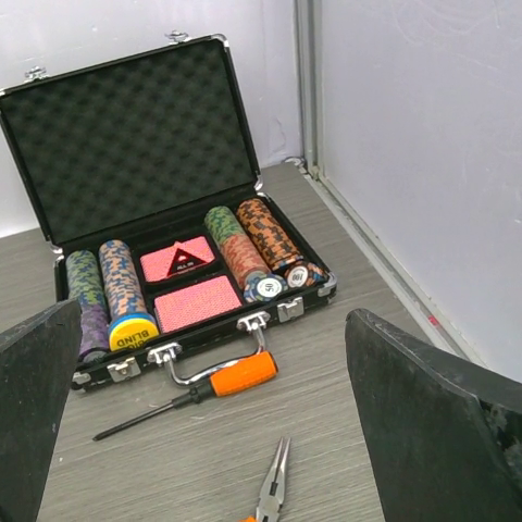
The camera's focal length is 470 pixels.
Query: Which side of the photo is the latch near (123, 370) not on, left or right?
Result: Right.
Query: Suppose the lens faces north horizontally: is the latch more to the east or west of the image centre?
Result: West.
